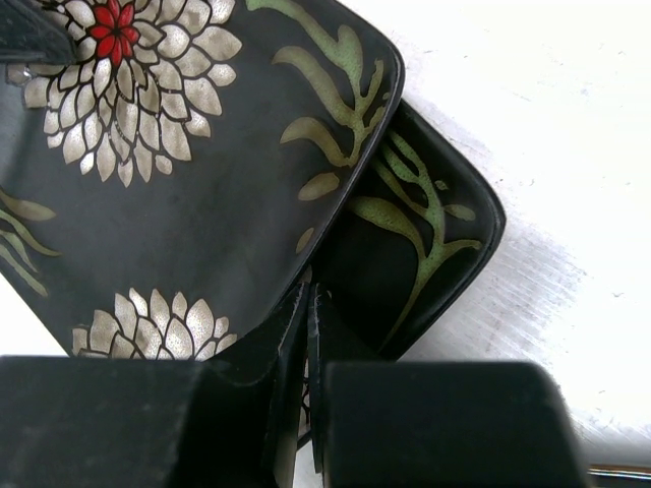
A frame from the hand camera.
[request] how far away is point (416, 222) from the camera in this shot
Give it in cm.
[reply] Approximately 13.3 centimeters.
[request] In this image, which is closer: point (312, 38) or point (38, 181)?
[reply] That's point (312, 38).
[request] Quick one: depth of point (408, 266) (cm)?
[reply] About 13.5 centimeters from the camera.
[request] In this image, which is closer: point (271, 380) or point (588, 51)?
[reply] Point (271, 380), I think.
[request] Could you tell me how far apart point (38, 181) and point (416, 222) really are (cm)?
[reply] Roughly 20.2 centimeters.
